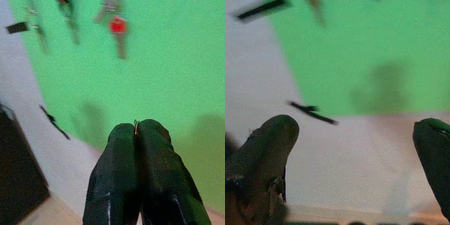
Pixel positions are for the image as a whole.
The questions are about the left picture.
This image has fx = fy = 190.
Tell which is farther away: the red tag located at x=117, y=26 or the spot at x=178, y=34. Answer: red tag located at x=117, y=26
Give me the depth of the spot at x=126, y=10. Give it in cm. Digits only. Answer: 21.1
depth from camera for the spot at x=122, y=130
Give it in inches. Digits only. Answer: 3.4
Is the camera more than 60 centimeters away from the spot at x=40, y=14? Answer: no
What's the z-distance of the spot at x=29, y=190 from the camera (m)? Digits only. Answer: 0.893
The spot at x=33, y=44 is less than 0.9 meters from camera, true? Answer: yes
